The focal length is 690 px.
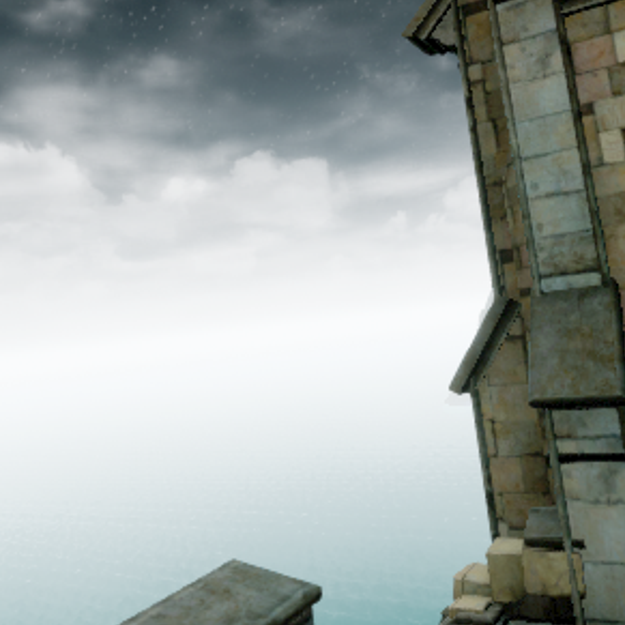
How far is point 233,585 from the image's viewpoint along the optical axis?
4411 mm

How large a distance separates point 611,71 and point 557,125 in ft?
2.60

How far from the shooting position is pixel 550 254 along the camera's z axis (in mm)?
7462

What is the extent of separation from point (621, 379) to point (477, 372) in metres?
2.44

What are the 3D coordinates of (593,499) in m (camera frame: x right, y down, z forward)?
(2.77, 1.75, 6.97)

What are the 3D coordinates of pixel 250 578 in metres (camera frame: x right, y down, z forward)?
(-0.36, 1.56, 4.50)

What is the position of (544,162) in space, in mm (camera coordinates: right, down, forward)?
(2609, -1721, 7424)

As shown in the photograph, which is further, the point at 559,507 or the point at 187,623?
the point at 559,507

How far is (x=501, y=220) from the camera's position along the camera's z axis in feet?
28.2

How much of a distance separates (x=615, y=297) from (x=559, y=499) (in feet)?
6.90

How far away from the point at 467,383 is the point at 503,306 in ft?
3.63

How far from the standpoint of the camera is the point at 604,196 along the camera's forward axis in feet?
23.5

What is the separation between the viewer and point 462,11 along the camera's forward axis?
342 inches

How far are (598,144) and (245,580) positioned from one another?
559 cm

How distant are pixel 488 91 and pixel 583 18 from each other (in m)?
1.64

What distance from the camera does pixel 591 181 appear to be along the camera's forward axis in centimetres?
717

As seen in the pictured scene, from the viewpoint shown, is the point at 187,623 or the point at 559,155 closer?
the point at 187,623

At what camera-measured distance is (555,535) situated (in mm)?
7225

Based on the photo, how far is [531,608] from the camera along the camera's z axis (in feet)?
24.3

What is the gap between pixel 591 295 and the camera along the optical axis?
7.20 meters
